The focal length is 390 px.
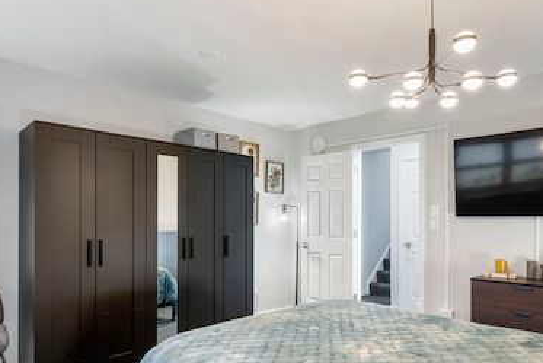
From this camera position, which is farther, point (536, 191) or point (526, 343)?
point (536, 191)

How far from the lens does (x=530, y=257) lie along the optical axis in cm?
334

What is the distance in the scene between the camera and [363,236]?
6139mm

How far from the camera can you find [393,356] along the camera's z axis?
5.32 feet

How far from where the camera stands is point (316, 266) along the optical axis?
5156mm

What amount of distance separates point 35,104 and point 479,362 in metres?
3.78

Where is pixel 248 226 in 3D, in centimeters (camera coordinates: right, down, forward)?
(-25, 53, 435)

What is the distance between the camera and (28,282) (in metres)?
3.01

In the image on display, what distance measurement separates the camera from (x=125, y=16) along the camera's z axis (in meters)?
2.68

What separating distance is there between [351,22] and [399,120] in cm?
206

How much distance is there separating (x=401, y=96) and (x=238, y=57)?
1.48m

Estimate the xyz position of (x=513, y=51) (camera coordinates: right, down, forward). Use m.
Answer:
(1.88, -0.99, 3.01)

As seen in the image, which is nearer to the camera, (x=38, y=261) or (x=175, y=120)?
(x=38, y=261)

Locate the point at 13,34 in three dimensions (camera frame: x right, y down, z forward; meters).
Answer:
(-1.79, -1.00, 2.96)

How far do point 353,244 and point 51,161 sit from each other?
329 cm

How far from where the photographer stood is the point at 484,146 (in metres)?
3.66

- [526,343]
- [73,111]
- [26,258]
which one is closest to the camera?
[526,343]

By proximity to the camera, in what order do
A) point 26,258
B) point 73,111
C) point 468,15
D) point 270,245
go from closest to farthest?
point 468,15 < point 26,258 < point 73,111 < point 270,245

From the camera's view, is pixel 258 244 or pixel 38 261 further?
pixel 258 244

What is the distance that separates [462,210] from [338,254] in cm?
167

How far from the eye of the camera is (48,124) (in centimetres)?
309

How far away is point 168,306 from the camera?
3.57m

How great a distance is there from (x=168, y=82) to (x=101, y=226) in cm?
147
